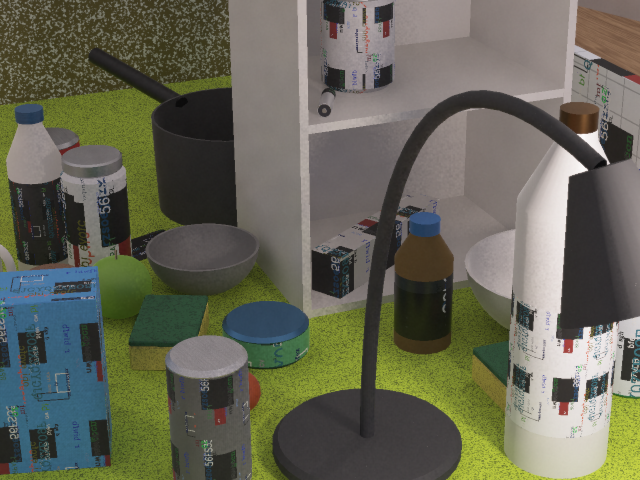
### More than 0.03 metres wide: is that true of the jar at (95, 204)? Return JSON.
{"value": true}

### In this picture, how far from the camera is the battery at (326, 102) in metres? A rough figure will do. Return JSON.
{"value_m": 1.3}

### Checking: how far is the jar at (95, 204) from my camera right now in metres? A rough figure will do. Return JSON.
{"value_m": 1.4}

